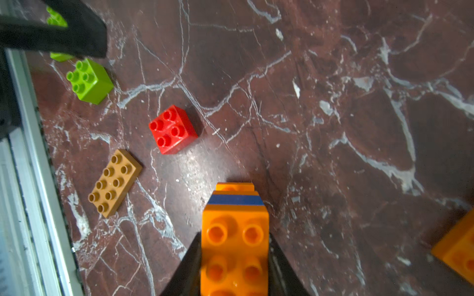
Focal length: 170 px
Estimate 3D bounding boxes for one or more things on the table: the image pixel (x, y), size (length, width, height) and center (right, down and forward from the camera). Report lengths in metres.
1. red toy brick: [172, 130]; [0.034, 0.034, 0.024]; [-0.057, -0.014, 0.156] m

